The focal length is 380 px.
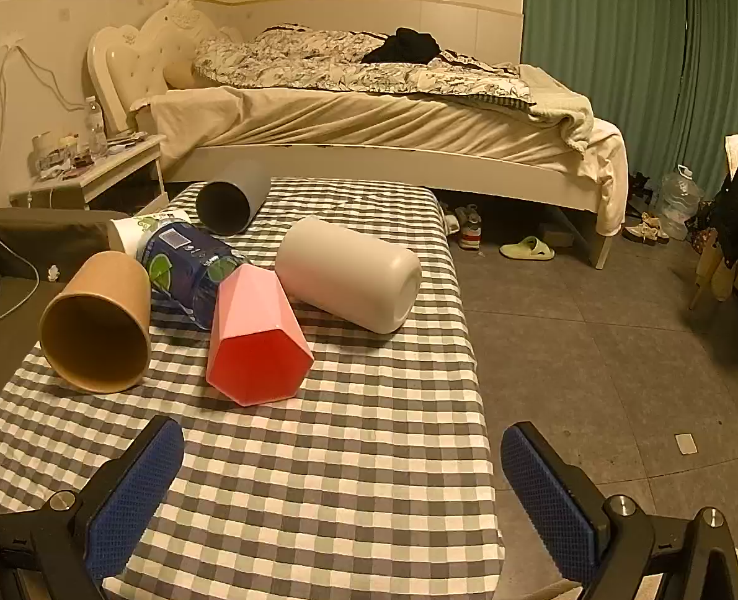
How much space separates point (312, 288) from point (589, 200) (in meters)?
1.386

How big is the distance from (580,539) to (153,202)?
1480mm

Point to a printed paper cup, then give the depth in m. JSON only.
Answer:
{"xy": [140, 232], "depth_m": 0.313}

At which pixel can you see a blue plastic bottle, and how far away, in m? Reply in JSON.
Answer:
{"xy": [190, 266], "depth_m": 0.270}

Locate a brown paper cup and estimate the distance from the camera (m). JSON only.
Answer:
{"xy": [99, 322], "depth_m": 0.274}

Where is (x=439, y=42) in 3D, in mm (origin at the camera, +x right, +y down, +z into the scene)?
(525, -1812, 2226)

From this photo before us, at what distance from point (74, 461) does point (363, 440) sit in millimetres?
200

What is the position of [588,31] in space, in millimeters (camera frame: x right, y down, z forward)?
(1716, -2043, 2014)

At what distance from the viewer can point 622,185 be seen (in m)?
1.213

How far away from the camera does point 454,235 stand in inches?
59.46

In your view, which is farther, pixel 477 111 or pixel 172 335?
pixel 477 111

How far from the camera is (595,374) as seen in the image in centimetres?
96.5

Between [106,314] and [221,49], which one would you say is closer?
[106,314]

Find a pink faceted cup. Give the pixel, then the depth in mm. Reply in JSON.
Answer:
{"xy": [255, 337], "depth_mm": 215}

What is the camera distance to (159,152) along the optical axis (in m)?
1.187

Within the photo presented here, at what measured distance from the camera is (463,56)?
5.615 feet

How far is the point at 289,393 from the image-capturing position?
0.247 meters

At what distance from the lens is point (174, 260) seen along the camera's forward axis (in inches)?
10.91

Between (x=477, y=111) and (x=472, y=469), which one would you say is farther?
(x=477, y=111)

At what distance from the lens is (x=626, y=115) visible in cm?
232.9

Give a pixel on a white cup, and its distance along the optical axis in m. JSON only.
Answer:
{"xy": [351, 275], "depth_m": 0.281}

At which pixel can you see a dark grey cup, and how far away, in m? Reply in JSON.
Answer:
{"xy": [227, 198], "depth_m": 0.426}

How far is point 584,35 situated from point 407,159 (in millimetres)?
2309
